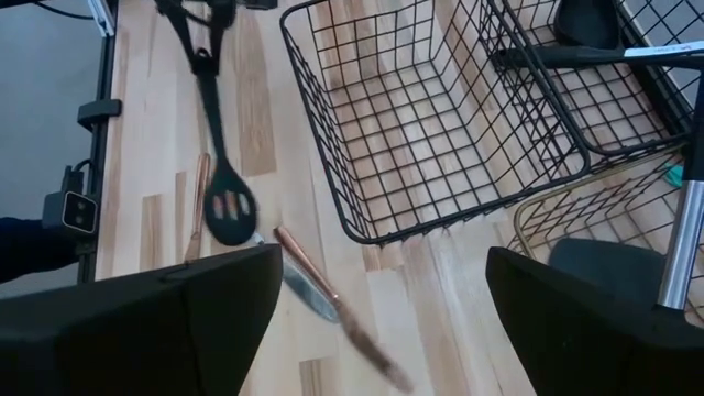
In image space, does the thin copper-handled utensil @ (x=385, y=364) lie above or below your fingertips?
Below.
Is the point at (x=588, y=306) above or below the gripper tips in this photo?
Below.
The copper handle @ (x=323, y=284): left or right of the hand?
left
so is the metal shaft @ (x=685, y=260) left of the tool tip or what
No.
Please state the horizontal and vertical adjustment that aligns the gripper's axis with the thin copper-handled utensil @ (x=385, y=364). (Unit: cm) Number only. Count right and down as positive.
2.3, 23.4
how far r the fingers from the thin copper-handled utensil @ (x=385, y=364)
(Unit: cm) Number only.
30.3
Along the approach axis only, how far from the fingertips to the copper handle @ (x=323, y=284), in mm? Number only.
248
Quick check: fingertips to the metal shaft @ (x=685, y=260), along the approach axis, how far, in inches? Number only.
6.7
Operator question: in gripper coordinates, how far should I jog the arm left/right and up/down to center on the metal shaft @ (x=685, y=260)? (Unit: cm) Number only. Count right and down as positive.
27.4, 9.8
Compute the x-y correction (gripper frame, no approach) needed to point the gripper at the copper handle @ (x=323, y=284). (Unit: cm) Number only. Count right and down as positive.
-4.4, 17.4
